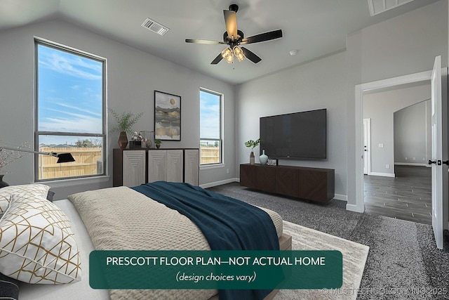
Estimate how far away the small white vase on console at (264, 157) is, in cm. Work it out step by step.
Endpoints: (263, 149), (263, 164)
True size ≈ 36.3 cm
Size in the image = 164 - 149 = 15 px
Focal length ≈ 190 px
Depth = focal length · true size / size in the image = 190 · 36.3 / 15 = 459.8 cm
